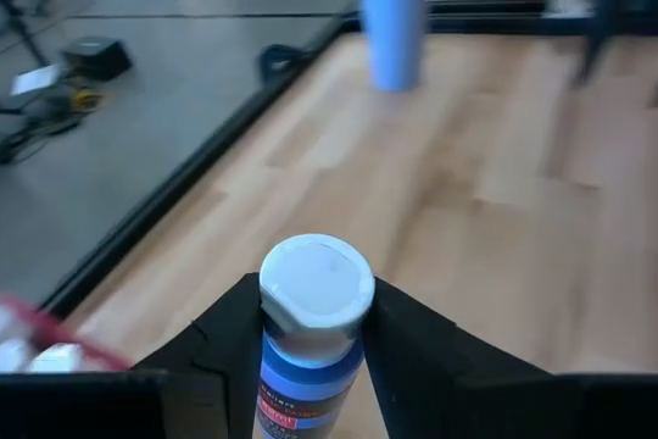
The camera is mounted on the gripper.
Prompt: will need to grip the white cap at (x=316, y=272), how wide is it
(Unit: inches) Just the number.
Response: 1.0

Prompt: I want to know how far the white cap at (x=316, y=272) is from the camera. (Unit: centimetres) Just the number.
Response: 9.3

